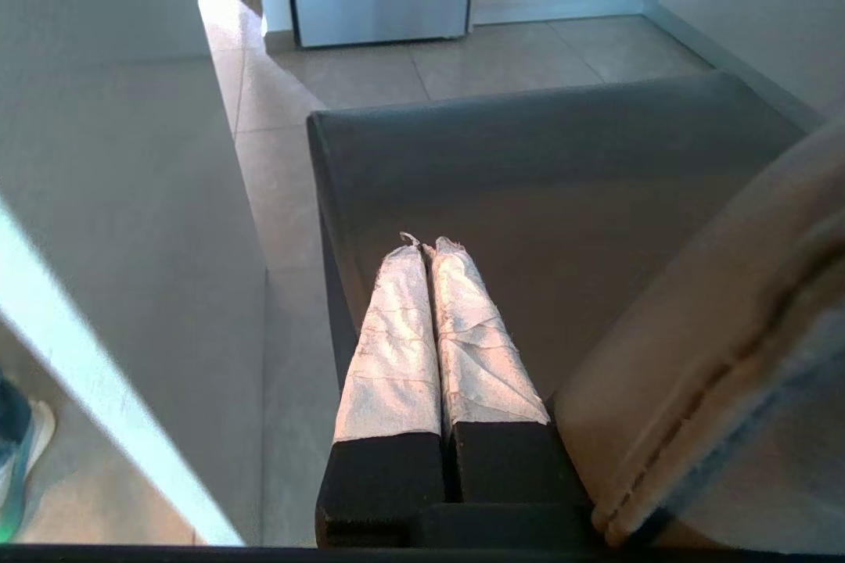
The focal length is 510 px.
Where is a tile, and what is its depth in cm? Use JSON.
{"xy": [515, 57], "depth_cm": 187.0}
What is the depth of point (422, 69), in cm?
180.7
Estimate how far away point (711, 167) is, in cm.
36.5
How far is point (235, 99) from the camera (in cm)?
163.9
